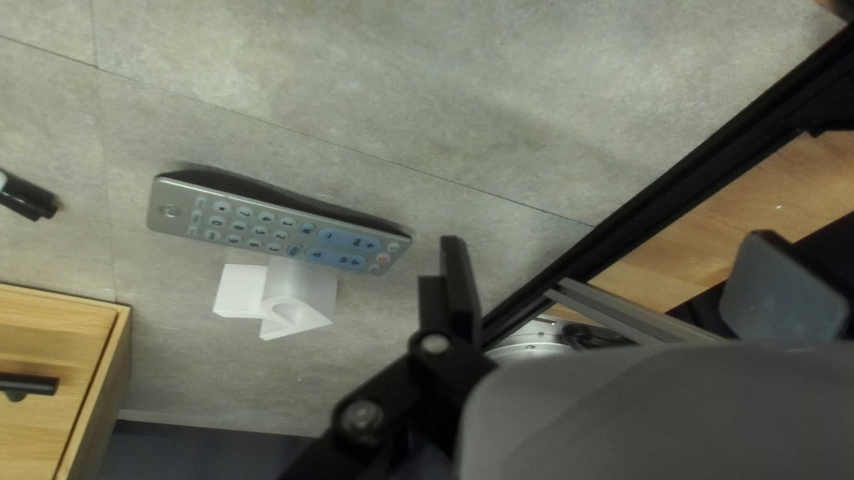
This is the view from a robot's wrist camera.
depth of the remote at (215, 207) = 26.5 cm
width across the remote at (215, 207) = 4.2 cm
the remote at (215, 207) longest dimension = 15.0 cm
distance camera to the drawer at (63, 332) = 36.9 cm
